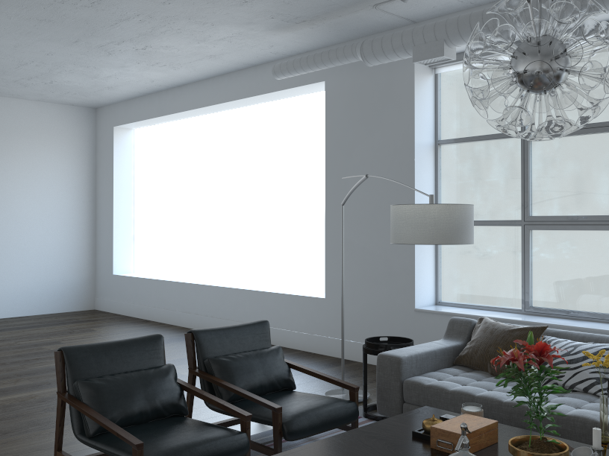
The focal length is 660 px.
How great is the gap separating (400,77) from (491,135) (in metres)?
1.02

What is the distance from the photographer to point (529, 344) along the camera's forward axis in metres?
2.48

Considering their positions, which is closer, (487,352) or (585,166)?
(487,352)

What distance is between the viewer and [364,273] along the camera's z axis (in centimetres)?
653

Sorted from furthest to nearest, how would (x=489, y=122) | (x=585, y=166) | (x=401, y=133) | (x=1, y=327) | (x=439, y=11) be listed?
1. (x=585, y=166)
2. (x=1, y=327)
3. (x=401, y=133)
4. (x=439, y=11)
5. (x=489, y=122)

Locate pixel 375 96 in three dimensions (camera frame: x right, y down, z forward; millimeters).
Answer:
(689, -1285, 6419)

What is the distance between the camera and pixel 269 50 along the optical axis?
7031mm

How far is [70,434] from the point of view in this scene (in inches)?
171

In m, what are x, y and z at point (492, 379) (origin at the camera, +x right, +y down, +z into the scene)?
(1.16, 0.94, 4.09)

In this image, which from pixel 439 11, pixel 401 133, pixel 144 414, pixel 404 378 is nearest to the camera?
pixel 144 414

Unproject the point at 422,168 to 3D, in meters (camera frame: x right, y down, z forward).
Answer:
(1.11, -0.56, 6.16)

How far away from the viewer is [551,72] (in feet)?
7.04

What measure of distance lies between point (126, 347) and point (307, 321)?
3.43 metres

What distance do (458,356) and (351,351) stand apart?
88.7 inches

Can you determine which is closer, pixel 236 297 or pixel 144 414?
pixel 144 414

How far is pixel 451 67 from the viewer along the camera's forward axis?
6127mm

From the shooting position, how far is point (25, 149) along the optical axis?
390 inches

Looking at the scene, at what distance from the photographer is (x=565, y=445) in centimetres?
236

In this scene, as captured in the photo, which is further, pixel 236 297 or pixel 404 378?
pixel 236 297

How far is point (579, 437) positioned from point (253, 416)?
1.74 m

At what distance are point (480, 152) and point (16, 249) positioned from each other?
11046 mm

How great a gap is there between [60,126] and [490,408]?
8541mm

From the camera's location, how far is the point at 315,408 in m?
3.80
